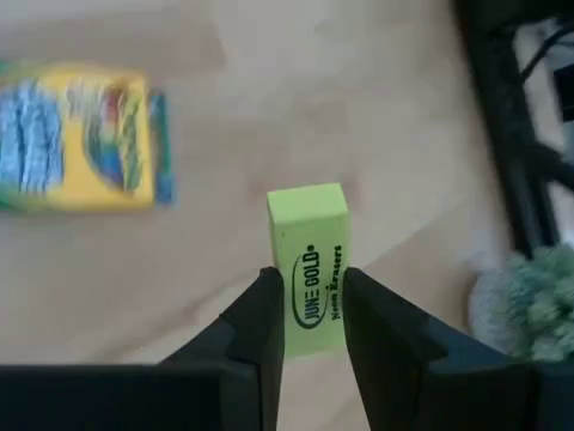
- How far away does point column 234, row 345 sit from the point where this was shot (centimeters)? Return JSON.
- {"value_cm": 6.4}
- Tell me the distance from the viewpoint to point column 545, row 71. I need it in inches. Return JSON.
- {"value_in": 20.2}
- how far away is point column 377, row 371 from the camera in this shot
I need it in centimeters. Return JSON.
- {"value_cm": 7.8}
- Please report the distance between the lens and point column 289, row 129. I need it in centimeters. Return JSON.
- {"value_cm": 29.9}
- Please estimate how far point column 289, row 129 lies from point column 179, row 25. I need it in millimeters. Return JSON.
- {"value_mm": 105}
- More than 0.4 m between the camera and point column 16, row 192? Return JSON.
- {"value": false}
